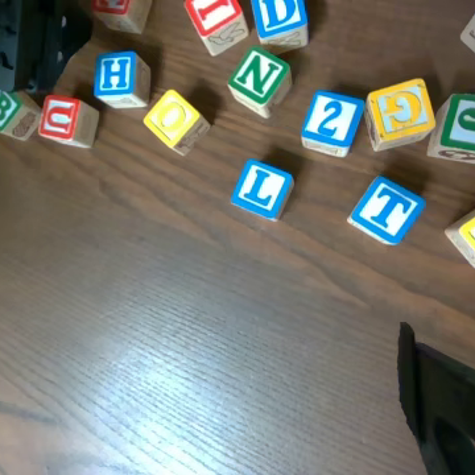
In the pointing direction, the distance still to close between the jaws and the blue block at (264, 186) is 7.2 inches.
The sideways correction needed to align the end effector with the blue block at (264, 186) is 2.0 inches to the right.
